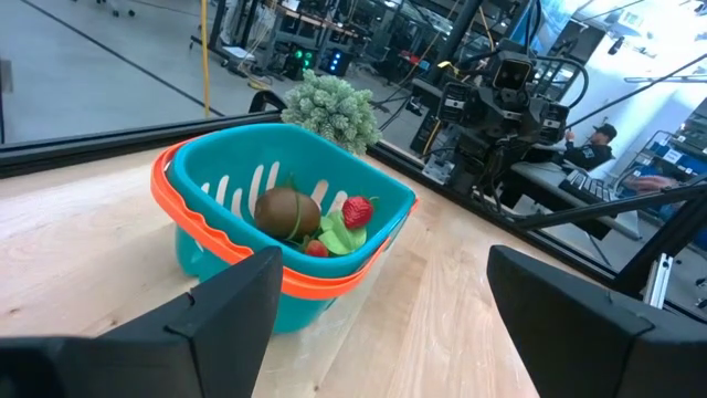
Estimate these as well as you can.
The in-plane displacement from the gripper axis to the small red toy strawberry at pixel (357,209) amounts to 0.010 m to the left and 0.074 m down.
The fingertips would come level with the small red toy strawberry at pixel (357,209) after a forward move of 0.238 m.
